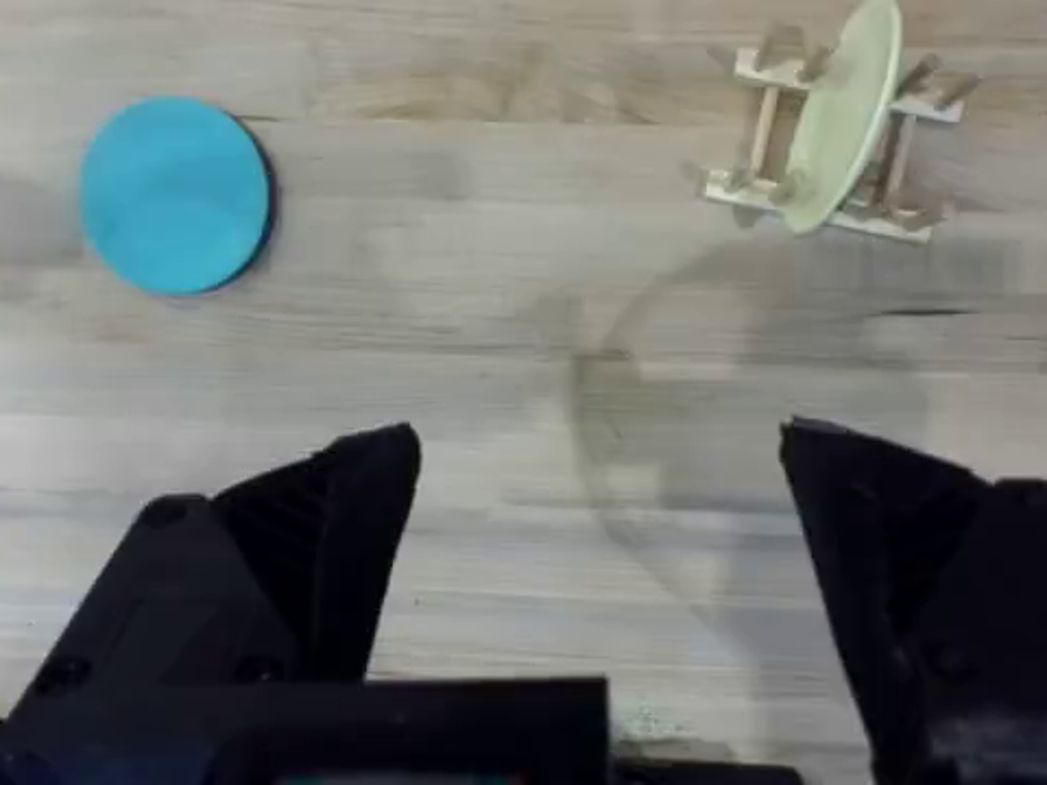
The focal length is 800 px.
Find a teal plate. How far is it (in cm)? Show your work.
Pixel: (175, 192)
Opposite edges: (177, 97), (177, 295)
Size in pixels = 295 - 97 = 198 px
Real size: about 11.6 cm
Distance from the camera = focal length * real size / size in pixels = 800 * 11.6 / 198 = 46.9 cm
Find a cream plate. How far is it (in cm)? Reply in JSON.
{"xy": [847, 107], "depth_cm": 37.2}
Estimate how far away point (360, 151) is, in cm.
47.0
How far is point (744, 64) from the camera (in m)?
0.443
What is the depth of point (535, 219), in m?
0.468
